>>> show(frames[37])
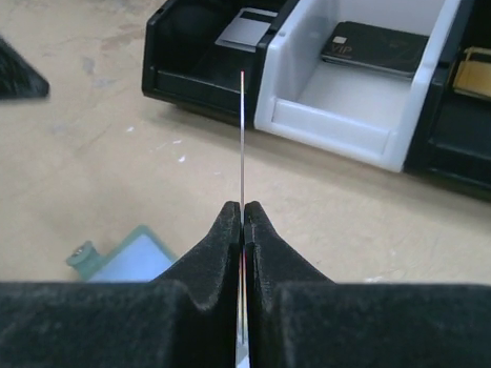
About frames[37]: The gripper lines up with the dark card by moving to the right.
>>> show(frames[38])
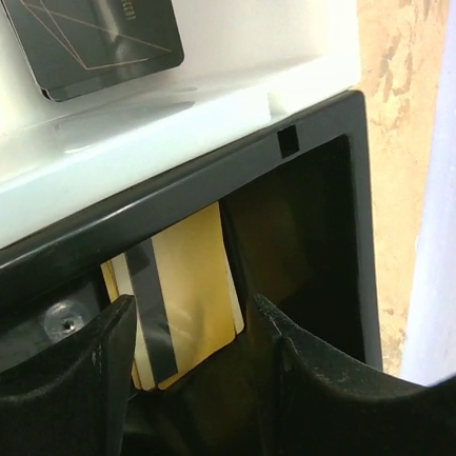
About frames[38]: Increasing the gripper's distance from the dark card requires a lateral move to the right.
